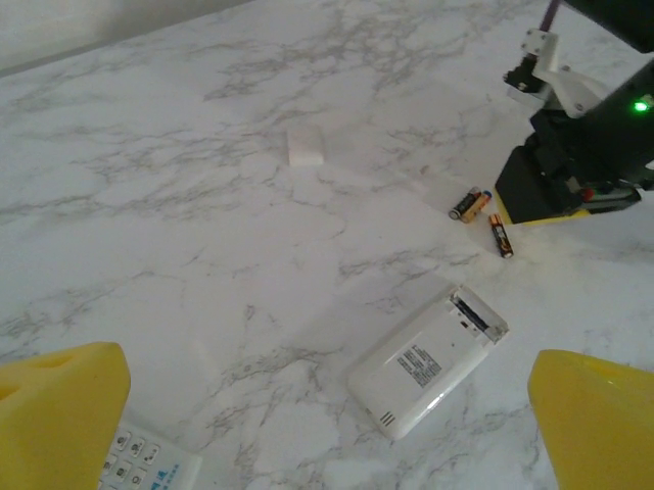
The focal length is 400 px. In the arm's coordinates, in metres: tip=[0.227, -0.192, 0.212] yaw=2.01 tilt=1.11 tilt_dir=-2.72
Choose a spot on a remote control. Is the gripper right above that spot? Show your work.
Remote control: pixel (424, 362)
Going straight down, the gripper lands at: (316, 460)
Offset right in the image ≈ 0.074 m
Offset up in the image ≈ 0.061 m
Image right, in the arm's axes = (cos(yaw), sin(yaw)) = (cos(2.01), sin(2.01)) = (-0.425, 0.905)
Image up, in the arm's axes = (-sin(yaw), cos(yaw)) = (-0.905, -0.425)
Move = offset right · image right + offset up · image up = 0.074 · (-0.425, 0.905) + 0.061 · (-0.905, -0.425) = (-0.087, 0.041) m
New position = tip + move = (0.227, -0.192) + (-0.087, 0.041) = (0.140, -0.151) m
Length of the move = √((-0.087)² + 0.041²) = 0.096 m
Lined up (within 0.02 m)? 0.096 ≥ 0.02, so no
